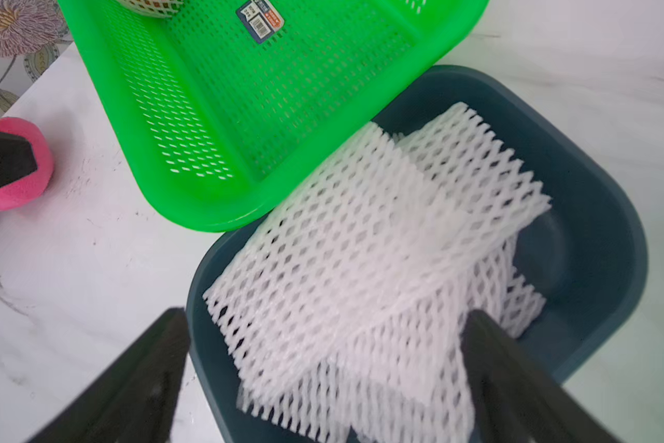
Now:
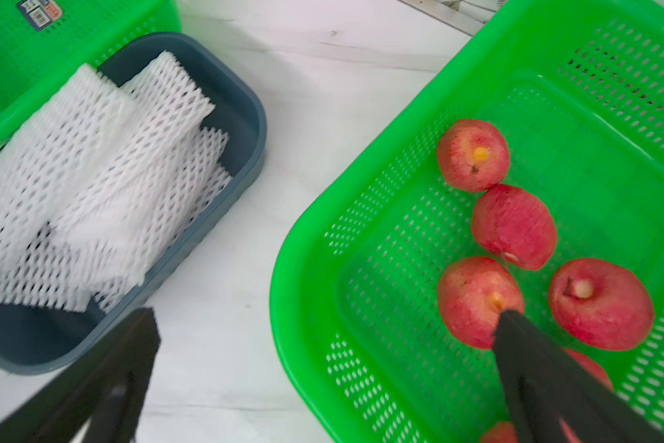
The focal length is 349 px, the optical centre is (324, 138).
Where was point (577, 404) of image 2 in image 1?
on the gripper
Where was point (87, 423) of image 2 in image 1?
on the gripper
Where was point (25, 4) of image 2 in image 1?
[244, 11]
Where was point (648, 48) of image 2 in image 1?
out of view
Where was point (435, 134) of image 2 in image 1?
out of view
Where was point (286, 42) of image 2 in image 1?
[588, 73]
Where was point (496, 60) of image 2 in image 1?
out of view
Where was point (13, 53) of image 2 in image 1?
[233, 68]
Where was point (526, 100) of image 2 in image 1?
out of view
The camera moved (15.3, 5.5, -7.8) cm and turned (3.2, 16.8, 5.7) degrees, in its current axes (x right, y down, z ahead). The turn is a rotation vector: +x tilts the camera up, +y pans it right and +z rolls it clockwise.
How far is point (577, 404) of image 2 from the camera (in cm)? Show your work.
Match in image 1: it moves with the camera, so can't triangulate
Estimated depth ≈ 6.7 cm
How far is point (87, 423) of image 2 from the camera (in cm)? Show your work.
Match in image 1: it moves with the camera, so can't triangulate
Estimated depth ≈ 7.3 cm
